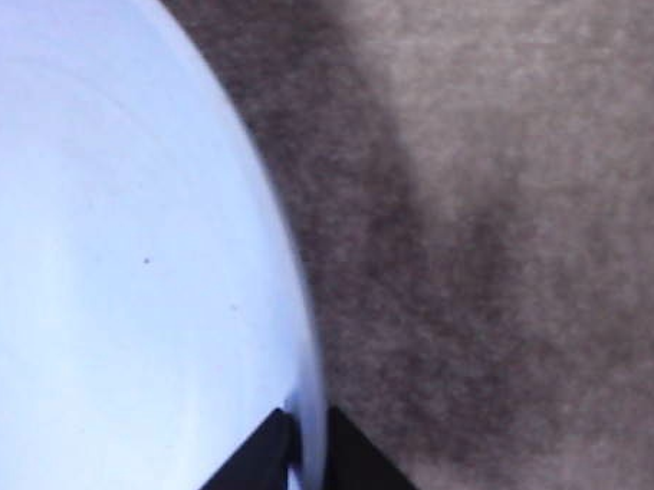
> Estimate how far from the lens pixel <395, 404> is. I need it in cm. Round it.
12 centimeters.
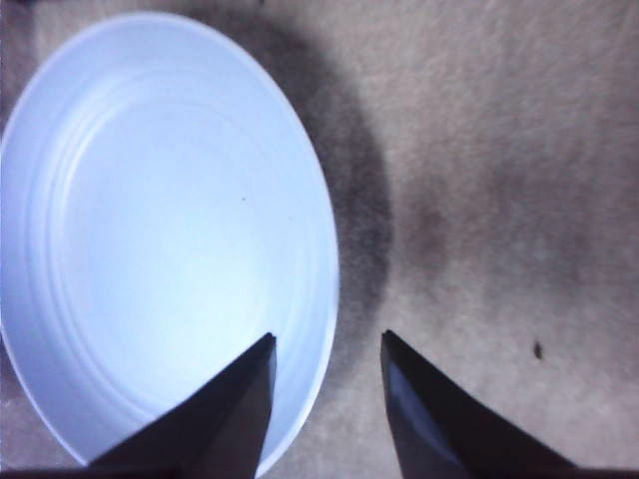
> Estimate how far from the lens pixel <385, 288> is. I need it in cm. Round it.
16 centimeters.
